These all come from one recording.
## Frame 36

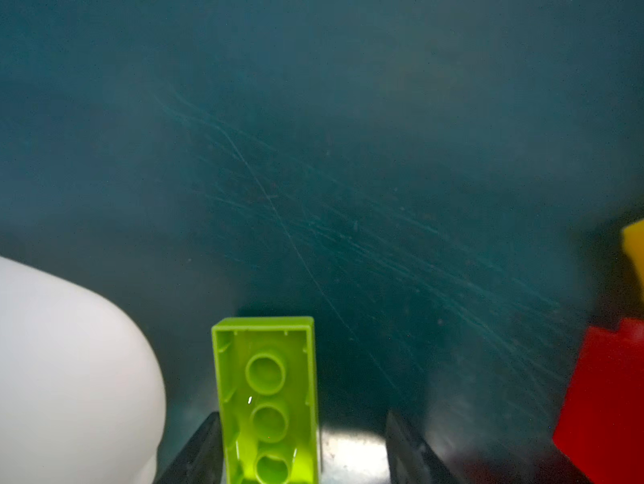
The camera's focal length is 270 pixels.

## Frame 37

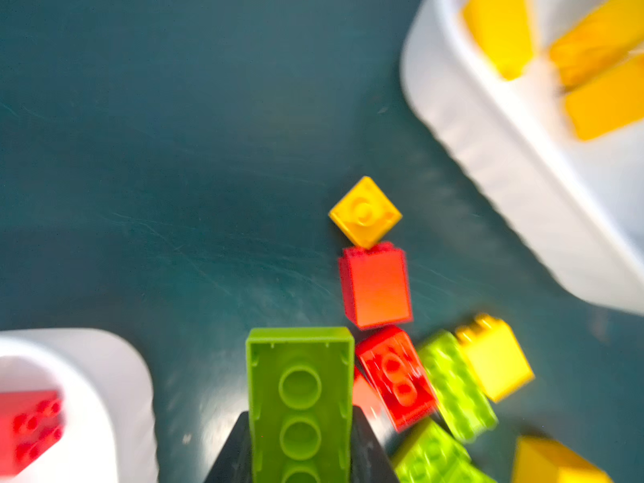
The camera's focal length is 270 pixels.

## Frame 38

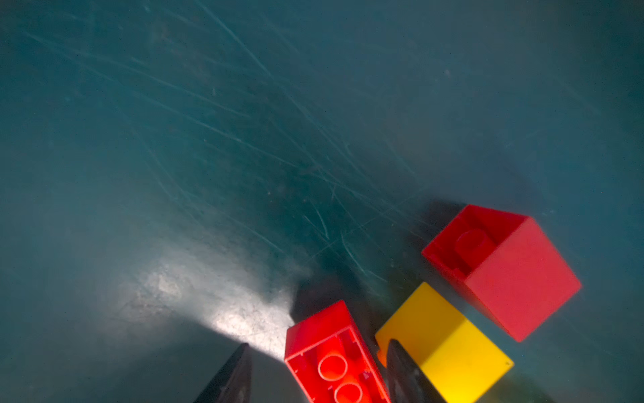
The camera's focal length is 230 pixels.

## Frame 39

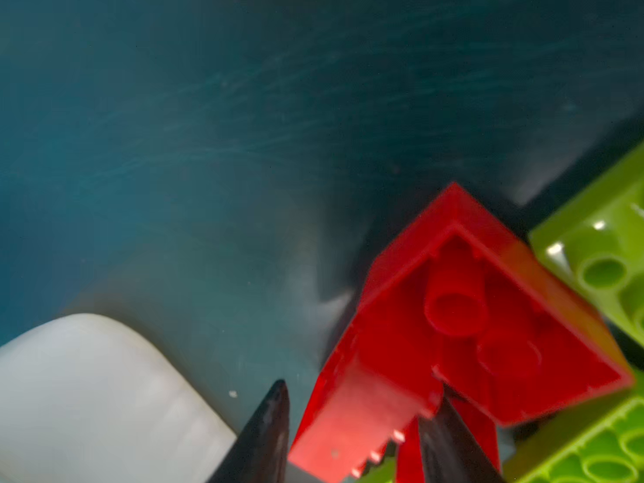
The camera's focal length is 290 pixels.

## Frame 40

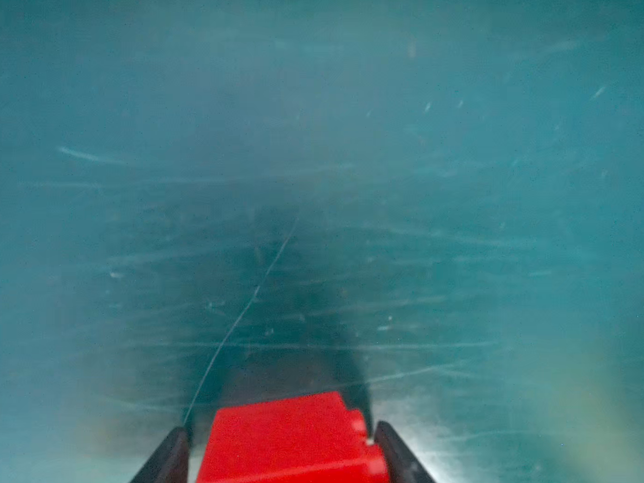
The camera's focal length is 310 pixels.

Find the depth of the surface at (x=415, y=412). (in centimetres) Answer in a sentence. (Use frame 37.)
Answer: I'd estimate 16.9 centimeters.
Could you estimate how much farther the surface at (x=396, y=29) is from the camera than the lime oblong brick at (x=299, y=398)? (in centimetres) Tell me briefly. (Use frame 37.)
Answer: 12.8 centimeters behind.
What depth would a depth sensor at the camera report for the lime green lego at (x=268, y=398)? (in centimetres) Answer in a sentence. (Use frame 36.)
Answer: It's 7.8 centimeters away.
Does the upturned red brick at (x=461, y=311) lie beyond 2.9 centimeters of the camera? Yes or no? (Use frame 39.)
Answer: Yes
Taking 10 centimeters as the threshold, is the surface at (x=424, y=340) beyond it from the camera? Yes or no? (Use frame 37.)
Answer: Yes
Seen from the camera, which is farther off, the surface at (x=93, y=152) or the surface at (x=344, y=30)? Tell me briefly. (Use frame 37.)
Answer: Looks like the surface at (x=344, y=30).
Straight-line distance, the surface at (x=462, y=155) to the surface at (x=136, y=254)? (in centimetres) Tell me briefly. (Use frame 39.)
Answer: approx 13.2 centimeters
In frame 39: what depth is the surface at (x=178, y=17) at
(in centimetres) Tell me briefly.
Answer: Approximately 7.4 centimeters.
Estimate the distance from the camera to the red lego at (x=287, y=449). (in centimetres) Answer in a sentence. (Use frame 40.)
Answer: That's 7.2 centimeters.
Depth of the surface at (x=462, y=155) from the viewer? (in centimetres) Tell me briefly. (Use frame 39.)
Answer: About 6.6 centimeters from the camera.
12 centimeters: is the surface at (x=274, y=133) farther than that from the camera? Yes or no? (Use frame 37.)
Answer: Yes
